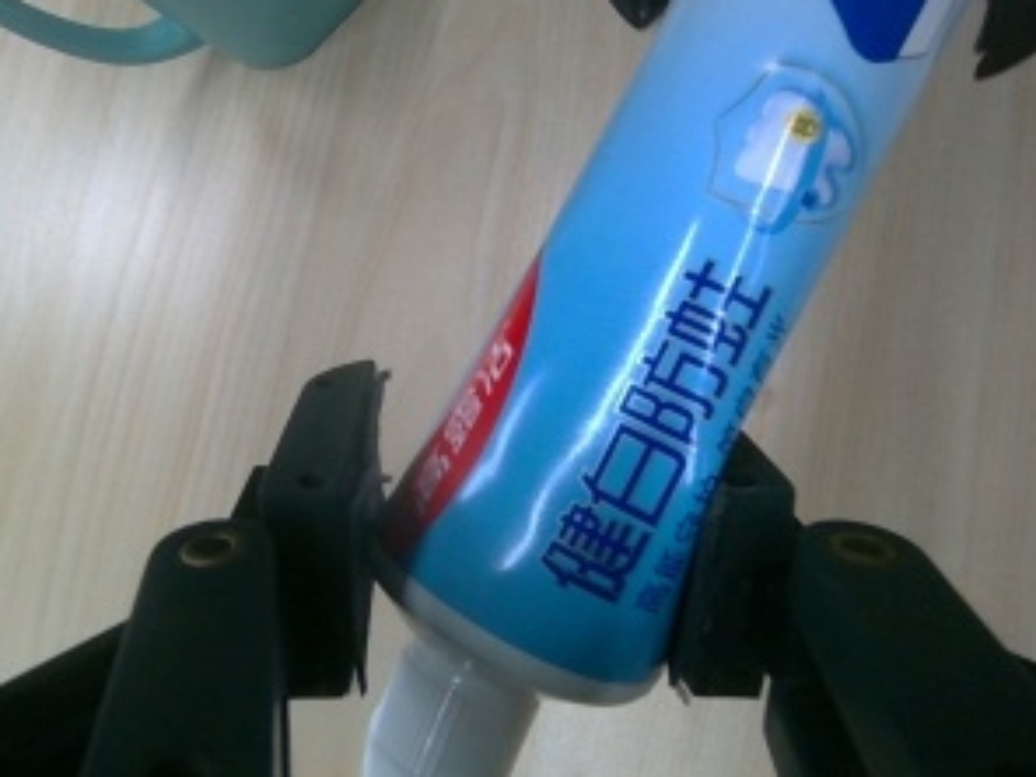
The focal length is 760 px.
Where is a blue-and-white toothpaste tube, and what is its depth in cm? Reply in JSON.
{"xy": [540, 523], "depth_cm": 7.7}
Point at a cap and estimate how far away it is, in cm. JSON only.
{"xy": [453, 719], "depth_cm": 7.9}
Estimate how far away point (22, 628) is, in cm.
27.2
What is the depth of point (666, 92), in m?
0.080
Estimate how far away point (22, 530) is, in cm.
28.1
